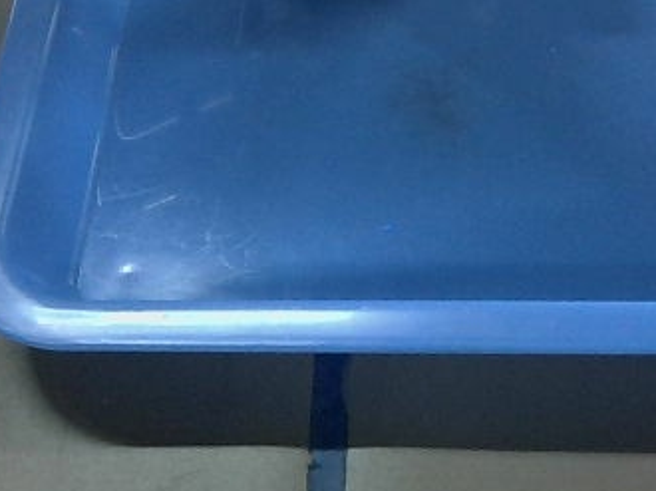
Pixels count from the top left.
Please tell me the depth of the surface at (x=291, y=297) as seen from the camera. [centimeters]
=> 26.6 cm
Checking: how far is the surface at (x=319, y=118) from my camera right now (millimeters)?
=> 300 mm
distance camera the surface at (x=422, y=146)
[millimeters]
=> 290 mm
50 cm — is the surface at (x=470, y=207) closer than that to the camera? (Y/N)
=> Y
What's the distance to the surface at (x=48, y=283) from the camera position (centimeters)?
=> 25.9 cm
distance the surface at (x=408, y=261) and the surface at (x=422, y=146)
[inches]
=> 1.6 in
